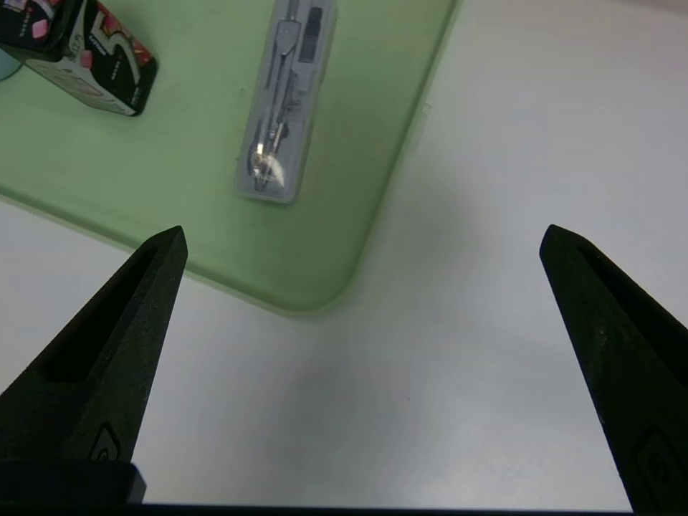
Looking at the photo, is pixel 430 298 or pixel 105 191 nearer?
pixel 430 298

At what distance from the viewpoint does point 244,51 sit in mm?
285

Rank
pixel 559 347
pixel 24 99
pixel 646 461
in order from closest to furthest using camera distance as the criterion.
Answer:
pixel 646 461
pixel 559 347
pixel 24 99

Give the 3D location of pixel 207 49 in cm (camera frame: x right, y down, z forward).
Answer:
(-8.6, -13.1, 28.9)

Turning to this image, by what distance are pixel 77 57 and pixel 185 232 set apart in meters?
0.11

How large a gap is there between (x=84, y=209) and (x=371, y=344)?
0.652 feet

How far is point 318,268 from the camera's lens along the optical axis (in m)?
0.26

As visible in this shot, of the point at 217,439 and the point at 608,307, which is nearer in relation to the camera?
the point at 608,307

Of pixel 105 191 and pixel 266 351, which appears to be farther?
pixel 105 191

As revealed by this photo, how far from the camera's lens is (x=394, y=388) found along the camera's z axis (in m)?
0.25

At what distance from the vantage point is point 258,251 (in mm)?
269

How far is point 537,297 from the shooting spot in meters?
0.25

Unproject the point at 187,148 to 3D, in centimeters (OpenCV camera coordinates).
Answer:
(-9.7, -6.7, 28.3)

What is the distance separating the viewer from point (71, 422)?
63 mm

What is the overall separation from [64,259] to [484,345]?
10.20 inches

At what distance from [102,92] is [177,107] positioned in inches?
1.83

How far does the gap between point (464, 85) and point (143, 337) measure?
0.24 metres

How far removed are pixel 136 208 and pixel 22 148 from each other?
0.317ft

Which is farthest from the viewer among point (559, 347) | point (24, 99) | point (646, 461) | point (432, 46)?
point (24, 99)

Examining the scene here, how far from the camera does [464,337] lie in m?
0.25

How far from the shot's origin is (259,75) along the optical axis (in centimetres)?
27.0

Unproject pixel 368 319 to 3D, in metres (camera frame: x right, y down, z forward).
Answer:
(0.013, 0.034, 0.259)

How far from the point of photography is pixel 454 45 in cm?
27.2
